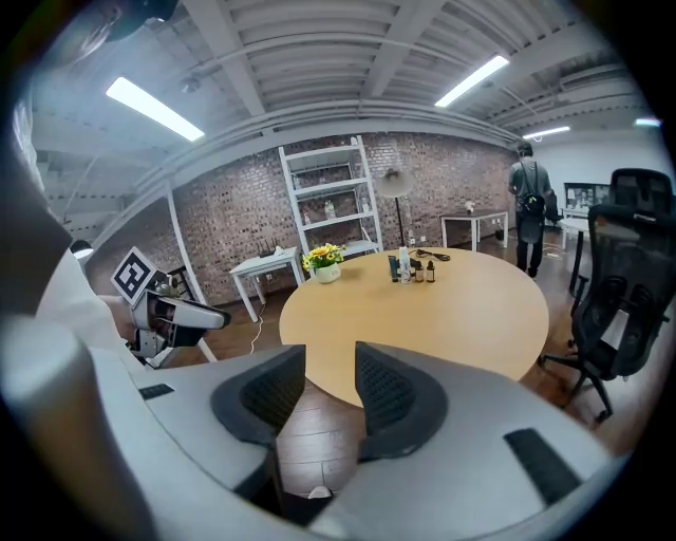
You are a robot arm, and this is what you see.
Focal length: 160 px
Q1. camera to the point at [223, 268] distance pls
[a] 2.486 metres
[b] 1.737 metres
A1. [a] 2.486 metres

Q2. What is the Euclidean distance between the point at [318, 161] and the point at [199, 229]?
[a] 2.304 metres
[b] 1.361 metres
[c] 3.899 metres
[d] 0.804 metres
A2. [a] 2.304 metres

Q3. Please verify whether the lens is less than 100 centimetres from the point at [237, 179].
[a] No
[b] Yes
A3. [a] No

